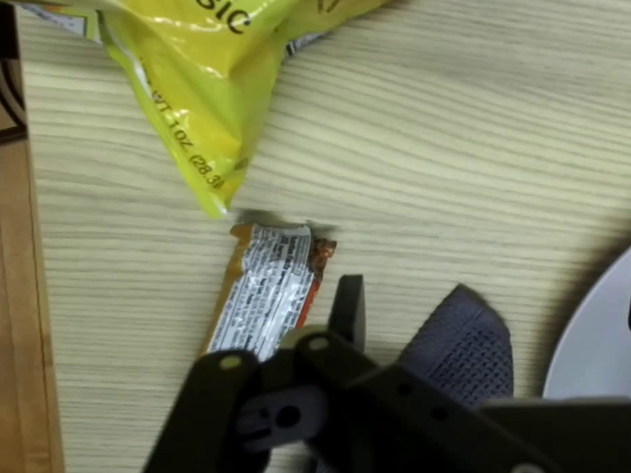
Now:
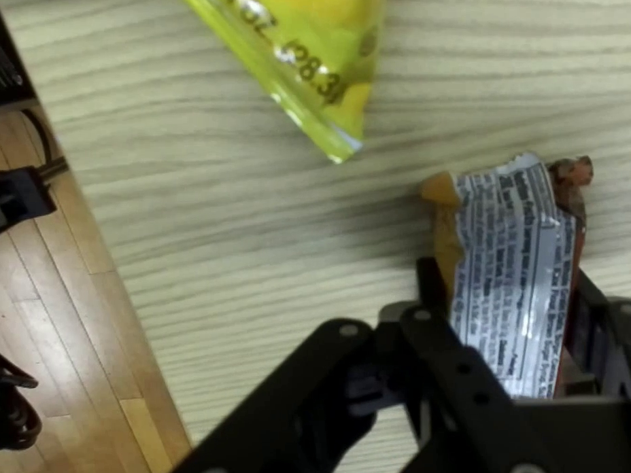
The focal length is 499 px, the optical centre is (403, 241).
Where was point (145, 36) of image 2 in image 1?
[114, 103]
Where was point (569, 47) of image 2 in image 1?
[375, 183]
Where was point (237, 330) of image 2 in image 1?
[117, 302]
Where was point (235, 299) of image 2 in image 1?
[122, 280]
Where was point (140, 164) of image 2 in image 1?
[83, 175]
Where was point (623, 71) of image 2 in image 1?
[404, 205]
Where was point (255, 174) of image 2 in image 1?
[161, 203]
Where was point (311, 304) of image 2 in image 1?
[176, 296]
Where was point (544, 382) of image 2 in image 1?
hidden
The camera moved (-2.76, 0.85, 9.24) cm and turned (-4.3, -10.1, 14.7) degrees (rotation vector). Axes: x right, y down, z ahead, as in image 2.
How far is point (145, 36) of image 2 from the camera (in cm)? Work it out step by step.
In image 1: (114, 103)
Lens distortion: small
Without the rotation = (114, 103) rotated by (4.3, 10.1, -14.7) degrees = (190, 138)
Shift in y = 138 - 36 = 102 px
Pixels from centre = 138 - 241 = -103 px
Depth = (focal length * move down - pixels from centre * move ahead) / shift = (499 * 0.85 - (-103) * 9.24) / 102 = (424.15 - (-951.72)) / 102 = 1375.87 / 102 = 13.5 cm
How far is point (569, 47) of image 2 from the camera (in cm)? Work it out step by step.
In image 1: (375, 183)
Lens distortion: small
Without the rotation = (375, 183) rotated by (4.3, 10.1, -14.7) degrees = (444, 143)
Shift in x = 444 - 569 = -125 px
Pixels from centre = 444 - 403 = 41 px
Depth = (focal length * move right - pixels from centre * move ahead) / shift = (499 * (-2.76) - 41 * 9.24) / (-125) = (-1377.24 - 378.84) / (-125) = -1756.08 / (-125) = 14.0 cm
